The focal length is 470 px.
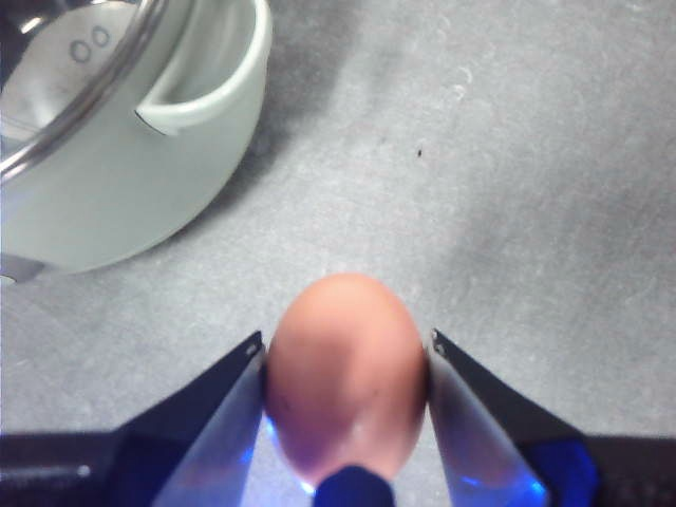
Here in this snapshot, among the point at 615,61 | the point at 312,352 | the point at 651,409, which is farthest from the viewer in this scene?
the point at 615,61

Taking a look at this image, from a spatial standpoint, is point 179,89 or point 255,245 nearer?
point 179,89

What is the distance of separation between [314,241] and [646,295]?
0.194m

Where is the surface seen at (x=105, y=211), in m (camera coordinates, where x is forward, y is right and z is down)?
(0.221, -0.111, -0.019)

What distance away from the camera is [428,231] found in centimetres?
28.9

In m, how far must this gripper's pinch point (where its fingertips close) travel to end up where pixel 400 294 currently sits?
0.155

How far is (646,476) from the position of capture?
54 mm

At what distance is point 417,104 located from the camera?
0.988 feet

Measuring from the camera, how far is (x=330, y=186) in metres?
0.300

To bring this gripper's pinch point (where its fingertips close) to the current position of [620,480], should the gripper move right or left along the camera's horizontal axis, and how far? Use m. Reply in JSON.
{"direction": "right", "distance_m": 0.031}

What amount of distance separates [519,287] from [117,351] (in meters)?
0.246

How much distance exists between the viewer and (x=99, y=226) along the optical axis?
22.8cm

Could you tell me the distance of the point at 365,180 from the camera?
0.298 m

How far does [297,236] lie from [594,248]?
175mm

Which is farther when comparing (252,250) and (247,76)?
(252,250)

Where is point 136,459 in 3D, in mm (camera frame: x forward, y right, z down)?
(62, -27, 27)

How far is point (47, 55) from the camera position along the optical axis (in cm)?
30.2

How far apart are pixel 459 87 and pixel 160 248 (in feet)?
0.707

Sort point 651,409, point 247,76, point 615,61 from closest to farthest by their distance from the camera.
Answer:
1. point 247,76
2. point 651,409
3. point 615,61

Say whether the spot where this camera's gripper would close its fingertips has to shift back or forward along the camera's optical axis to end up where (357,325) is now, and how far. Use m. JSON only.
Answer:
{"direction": "back", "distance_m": 0.021}

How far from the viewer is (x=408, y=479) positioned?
0.269 metres

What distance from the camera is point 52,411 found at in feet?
0.967

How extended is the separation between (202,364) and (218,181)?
0.368 feet

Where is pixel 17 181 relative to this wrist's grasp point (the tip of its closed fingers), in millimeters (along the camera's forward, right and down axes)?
(40, -120, -52)

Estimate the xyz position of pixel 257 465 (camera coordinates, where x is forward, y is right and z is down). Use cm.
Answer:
(27.5, -5.1, 12.3)

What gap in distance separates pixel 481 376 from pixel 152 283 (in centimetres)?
24.9
